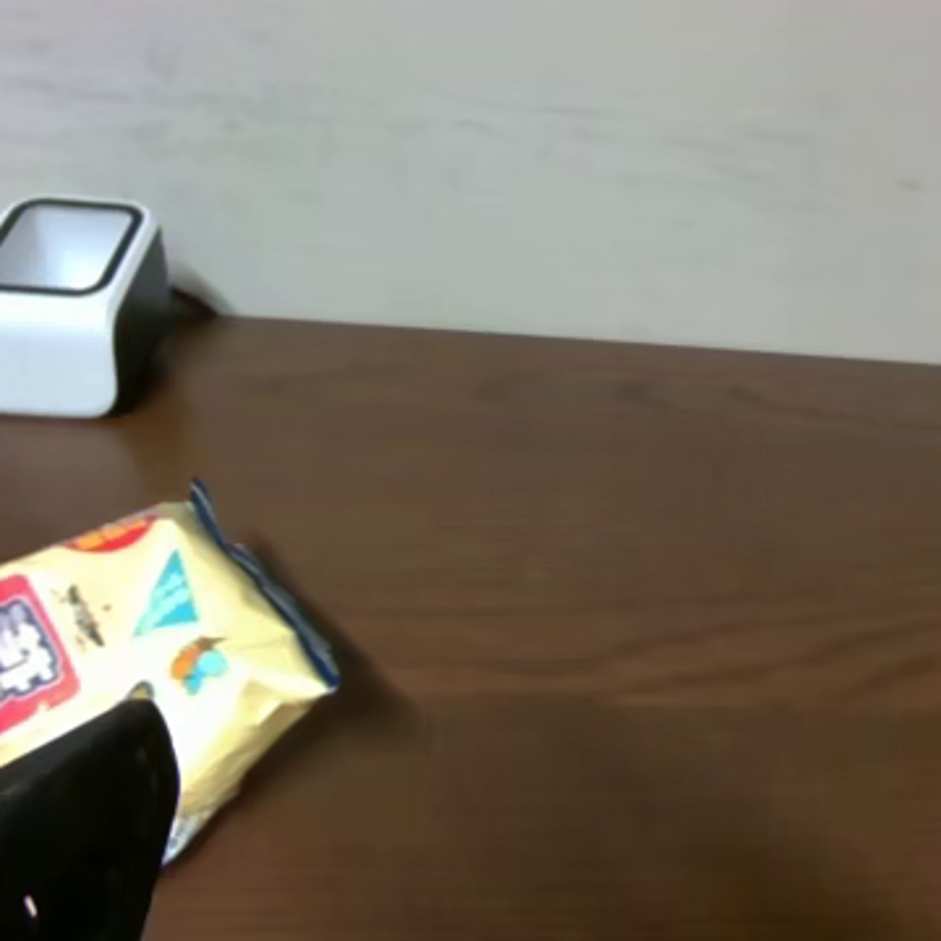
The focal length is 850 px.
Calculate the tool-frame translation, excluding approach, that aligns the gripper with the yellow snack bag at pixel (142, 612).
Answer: left by 14.0 cm / down by 8.1 cm
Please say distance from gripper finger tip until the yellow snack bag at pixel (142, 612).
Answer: 22.0 cm
